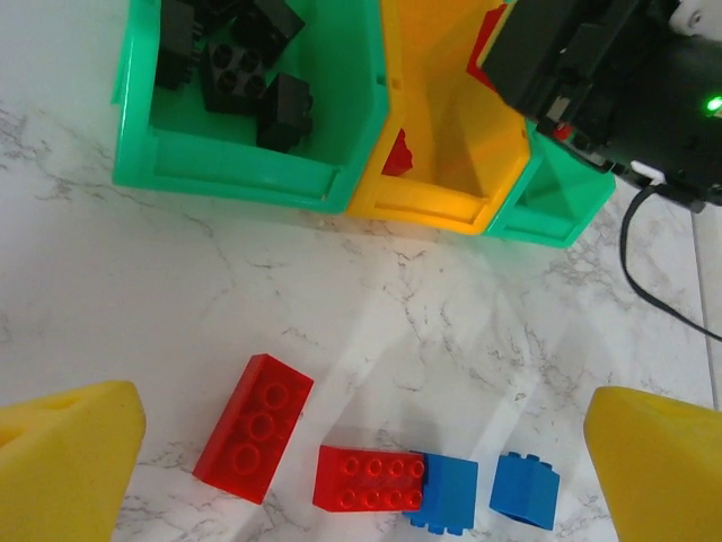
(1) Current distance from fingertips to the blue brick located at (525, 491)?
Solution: About 27.2cm straight-line.
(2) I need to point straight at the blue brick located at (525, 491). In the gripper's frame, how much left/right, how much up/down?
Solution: The gripper should go 11.3cm to the right and 21.4cm down.
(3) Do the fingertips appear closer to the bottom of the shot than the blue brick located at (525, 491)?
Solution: No.
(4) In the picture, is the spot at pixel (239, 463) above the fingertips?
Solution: No.
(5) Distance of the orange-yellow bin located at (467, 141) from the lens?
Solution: Roughly 33.3cm from the viewpoint.
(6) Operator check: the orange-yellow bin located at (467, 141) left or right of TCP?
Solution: Looks like right.
